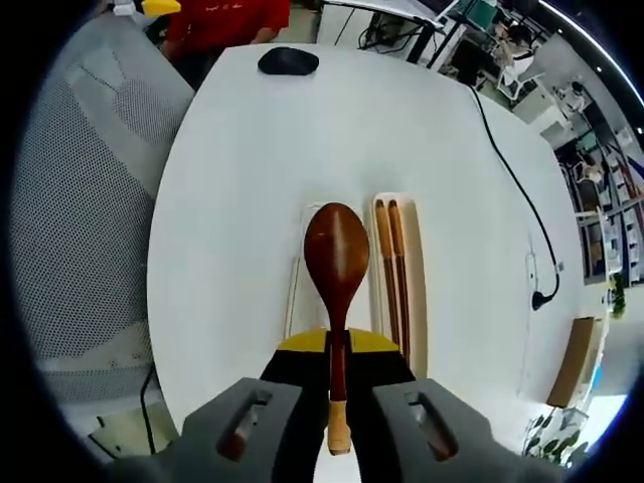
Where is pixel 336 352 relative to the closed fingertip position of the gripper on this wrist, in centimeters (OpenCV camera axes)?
(-0.9, 0.9, -2.2)

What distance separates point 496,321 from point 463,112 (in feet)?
1.314

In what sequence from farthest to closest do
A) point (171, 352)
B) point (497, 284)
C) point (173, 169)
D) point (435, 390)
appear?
point (497, 284) → point (173, 169) → point (171, 352) → point (435, 390)

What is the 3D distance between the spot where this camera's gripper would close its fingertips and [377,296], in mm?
82

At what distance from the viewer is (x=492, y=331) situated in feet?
0.732

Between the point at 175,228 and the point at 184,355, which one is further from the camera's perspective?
the point at 175,228

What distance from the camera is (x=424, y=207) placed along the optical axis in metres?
0.244

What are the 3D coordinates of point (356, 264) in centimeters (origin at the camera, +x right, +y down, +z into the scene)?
(1.4, 1.6, 12.3)

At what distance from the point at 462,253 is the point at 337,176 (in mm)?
186

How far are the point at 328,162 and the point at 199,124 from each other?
0.191 meters

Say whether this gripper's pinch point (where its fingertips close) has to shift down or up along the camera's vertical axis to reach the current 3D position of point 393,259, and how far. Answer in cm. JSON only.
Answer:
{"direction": "up", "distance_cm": 3.2}

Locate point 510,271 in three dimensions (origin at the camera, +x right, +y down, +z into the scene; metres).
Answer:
(0.289, 0.057, 0.254)

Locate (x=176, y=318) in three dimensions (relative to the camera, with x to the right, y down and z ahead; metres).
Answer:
(-0.162, 0.085, 0.165)

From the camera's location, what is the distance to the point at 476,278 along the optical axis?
236mm

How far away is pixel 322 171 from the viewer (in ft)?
0.757

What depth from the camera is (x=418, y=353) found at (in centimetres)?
18.3

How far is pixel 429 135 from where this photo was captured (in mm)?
280

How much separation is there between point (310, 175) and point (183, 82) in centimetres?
27.4

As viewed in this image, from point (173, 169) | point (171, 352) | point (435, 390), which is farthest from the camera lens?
point (173, 169)

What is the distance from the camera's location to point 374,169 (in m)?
0.244

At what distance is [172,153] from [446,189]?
372mm

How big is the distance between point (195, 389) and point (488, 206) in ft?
1.529

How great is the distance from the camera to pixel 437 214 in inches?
9.67

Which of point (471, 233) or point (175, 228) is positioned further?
point (471, 233)

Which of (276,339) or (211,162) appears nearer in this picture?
(276,339)

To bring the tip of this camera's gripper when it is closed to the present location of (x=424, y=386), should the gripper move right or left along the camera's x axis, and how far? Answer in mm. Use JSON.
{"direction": "right", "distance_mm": 21}

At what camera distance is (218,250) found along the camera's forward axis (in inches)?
7.53
